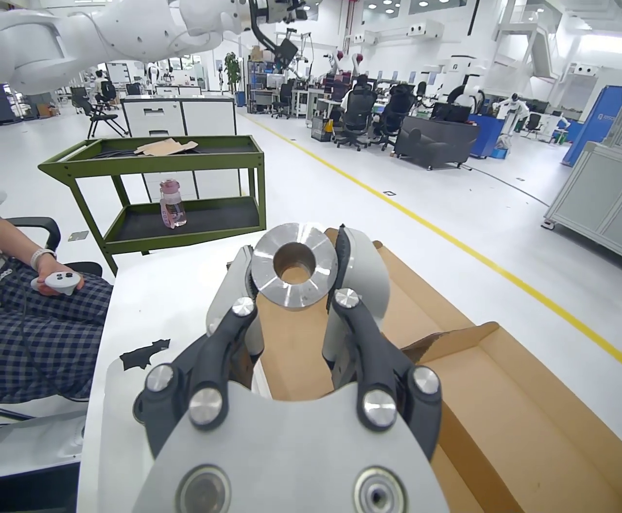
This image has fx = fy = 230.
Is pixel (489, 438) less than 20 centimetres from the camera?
no
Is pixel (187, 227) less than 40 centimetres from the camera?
no
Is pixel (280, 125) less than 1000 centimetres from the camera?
yes
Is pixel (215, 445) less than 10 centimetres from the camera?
yes
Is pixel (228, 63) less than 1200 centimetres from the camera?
yes
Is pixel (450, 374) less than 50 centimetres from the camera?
yes
